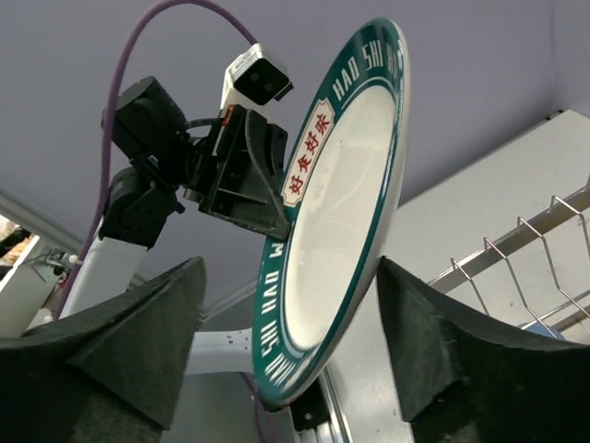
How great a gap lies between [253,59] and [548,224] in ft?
1.93

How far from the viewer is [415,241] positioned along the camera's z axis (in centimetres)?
77.1

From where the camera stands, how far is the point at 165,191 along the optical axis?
369 millimetres

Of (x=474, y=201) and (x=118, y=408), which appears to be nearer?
(x=118, y=408)

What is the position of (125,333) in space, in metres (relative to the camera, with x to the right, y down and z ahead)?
(-0.041, 0.027, 0.084)

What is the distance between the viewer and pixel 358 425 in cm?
61.1

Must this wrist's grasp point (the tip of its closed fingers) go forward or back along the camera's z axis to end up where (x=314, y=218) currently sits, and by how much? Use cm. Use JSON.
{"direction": "forward", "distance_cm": 9.3}

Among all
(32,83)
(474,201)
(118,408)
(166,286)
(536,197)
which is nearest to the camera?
(118,408)

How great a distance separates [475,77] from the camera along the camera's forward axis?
0.73 metres

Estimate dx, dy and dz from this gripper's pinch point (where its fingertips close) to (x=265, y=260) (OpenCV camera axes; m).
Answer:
(-0.023, 0.014, 0.133)

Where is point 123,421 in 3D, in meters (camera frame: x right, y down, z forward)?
(-0.042, 0.047, 0.084)

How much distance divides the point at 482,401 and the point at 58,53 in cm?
67.5

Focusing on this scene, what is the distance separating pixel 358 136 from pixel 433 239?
1.967 ft

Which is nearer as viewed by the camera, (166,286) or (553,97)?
(166,286)

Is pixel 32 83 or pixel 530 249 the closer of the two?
pixel 32 83

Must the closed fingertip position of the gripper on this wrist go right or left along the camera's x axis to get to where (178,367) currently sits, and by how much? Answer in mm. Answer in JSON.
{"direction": "left", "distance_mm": 35}

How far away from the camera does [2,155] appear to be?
0.60 metres

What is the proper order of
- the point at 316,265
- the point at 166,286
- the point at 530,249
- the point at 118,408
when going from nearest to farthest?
the point at 118,408 → the point at 166,286 → the point at 316,265 → the point at 530,249

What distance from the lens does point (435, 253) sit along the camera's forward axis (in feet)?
2.39

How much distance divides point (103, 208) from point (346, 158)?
0.886 ft

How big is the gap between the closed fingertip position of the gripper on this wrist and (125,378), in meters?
0.08

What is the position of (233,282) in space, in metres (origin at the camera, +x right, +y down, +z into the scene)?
(-0.179, 0.165, 0.944)

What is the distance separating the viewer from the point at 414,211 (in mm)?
819

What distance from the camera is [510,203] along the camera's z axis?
0.71m

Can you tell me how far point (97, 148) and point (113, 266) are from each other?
1.081ft

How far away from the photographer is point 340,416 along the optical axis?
63.3cm

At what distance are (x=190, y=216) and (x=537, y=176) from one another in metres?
0.72
